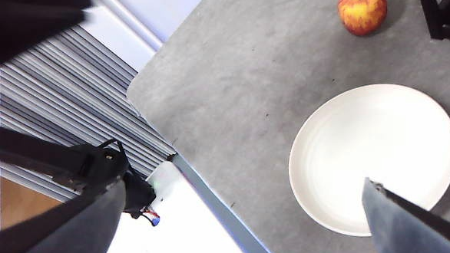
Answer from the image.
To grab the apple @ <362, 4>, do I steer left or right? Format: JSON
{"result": "right"}
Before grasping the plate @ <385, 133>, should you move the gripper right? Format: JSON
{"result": true}
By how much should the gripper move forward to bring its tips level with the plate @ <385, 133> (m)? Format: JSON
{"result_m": 0.290}
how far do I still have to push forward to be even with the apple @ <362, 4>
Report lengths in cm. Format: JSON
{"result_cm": 41.2}
